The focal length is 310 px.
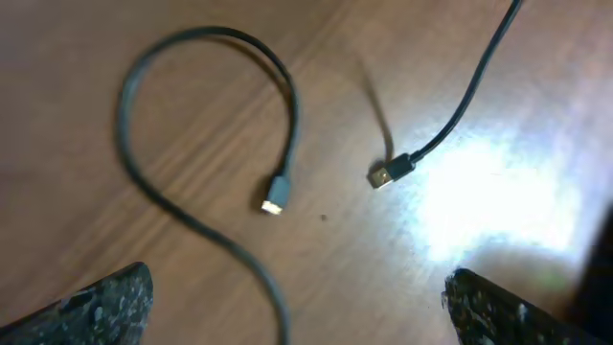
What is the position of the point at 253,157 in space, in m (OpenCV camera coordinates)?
(-0.040, -0.011, 0.231)

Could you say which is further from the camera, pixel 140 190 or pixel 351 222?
pixel 351 222

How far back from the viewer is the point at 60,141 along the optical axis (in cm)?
20.7

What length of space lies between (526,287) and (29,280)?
366 mm

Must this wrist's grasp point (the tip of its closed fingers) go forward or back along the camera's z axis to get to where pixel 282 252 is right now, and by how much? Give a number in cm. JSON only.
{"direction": "forward", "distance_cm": 12.9}

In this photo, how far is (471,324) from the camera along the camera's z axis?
85 mm

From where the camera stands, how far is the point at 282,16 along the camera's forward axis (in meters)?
0.256

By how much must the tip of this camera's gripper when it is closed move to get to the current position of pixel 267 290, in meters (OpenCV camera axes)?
(-0.027, 0.049, 0.122)

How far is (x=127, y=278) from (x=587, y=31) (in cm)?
45.9

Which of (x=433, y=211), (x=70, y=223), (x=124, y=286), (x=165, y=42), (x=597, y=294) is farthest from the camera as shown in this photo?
(x=597, y=294)

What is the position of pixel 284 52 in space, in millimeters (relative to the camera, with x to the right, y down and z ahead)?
(-18, -98, 251)

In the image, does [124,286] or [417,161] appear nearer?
[124,286]

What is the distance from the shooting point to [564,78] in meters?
0.310

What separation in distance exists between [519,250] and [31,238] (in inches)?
14.39

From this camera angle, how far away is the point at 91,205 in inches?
8.02

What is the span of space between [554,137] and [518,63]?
79 millimetres

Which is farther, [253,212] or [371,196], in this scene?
[371,196]

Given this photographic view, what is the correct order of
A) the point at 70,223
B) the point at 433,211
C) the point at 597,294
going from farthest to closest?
the point at 597,294 → the point at 433,211 → the point at 70,223

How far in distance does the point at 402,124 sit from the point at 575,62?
8.45 inches

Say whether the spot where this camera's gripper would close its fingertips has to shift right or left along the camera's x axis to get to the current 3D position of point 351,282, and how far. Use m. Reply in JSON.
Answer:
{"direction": "right", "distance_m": 0.034}

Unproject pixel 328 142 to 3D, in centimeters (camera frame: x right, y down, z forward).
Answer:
(1.6, -2.4, 24.5)

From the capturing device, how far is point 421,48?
0.915 feet

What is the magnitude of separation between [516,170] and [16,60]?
1.312ft

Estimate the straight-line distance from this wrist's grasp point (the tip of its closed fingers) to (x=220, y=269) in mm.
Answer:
136

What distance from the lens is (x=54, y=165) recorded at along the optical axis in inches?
8.01

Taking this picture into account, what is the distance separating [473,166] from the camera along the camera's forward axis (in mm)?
270

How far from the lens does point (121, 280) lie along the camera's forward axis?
0.256 feet
